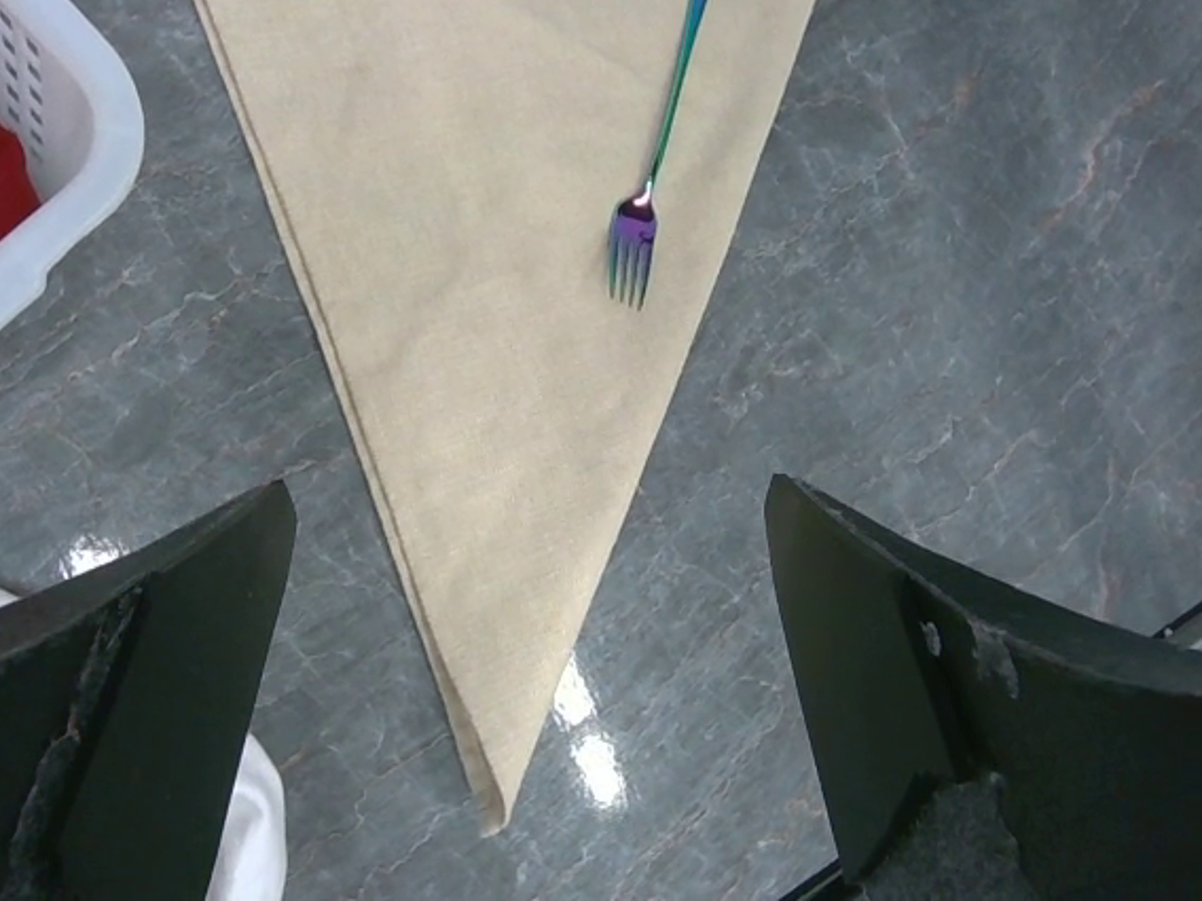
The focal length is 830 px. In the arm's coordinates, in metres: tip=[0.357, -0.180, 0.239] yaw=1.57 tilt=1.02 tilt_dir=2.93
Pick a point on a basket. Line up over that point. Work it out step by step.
Basket: pixel (60, 119)
Where the gripper would land: (364, 490)
Gap right in the image ≈ -0.110 m
Gap up in the image ≈ 0.120 m
Image right, in the arm's axes = (cos(yaw), sin(yaw)) = (cos(1.57), sin(1.57)) = (0.001, 1.000)
Image up, in the arm's axes = (-sin(yaw), cos(yaw)) = (-1.000, 0.001)
Move = gap right × image right + gap up × image up = -0.110 × (0.001, 1.000) + 0.120 × (-1.000, 0.001) = (-0.120, -0.110) m
Goal = tip + move = (0.357, -0.180) + (-0.120, -0.110) = (0.237, -0.290) m
Length of the move = √((-0.120)² + (-0.110)²) = 0.163 m
Lined up to begin with (within 0.02 m)? 0.163 ≥ 0.02, so no
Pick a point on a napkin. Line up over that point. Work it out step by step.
Napkin: pixel (483, 267)
Where the gripper would land: (364, 490)
Gap right in the image ≈ 0.052 m
Gap up in the image ≈ 0.102 m
Image right, in the arm's axes = (cos(yaw), sin(yaw)) = (cos(1.57), sin(1.57)) = (0.001, 1.000)
Image up, in the arm's axes = (-sin(yaw), cos(yaw)) = (-1.000, 0.001)
Move = gap right × image right + gap up × image up = 0.052 × (0.001, 1.000) + 0.102 × (-1.000, 0.001) = (-0.102, 0.052) m
Goal = tip + move = (0.357, -0.180) + (-0.102, 0.052) = (0.255, -0.128) m
Length of the move = √((-0.102)² + 0.052²) = 0.114 m
Lined up to begin with (within 0.02 m)? 0.114 ≥ 0.02, so no
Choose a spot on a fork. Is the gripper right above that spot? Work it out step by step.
Fork: pixel (633, 225)
Where the gripper would land: (364, 490)
Gap right in the image ≈ 0.128 m
Gap up in the image ≈ 0.129 m
Image right, in the arm's axes = (cos(yaw), sin(yaw)) = (cos(1.57), sin(1.57)) = (0.001, 1.000)
Image up, in the arm's axes = (-sin(yaw), cos(yaw)) = (-1.000, 0.001)
Move = gap right × image right + gap up × image up = 0.128 × (0.001, 1.000) + 0.129 × (-1.000, 0.001) = (-0.129, 0.128) m
Goal = tip + move = (0.357, -0.180) + (-0.129, 0.128) = (0.228, -0.052) m
Length of the move = √((-0.129)² + 0.128²) = 0.182 m
Lined up (within 0.02 m)? 0.182 ≥ 0.02, so no
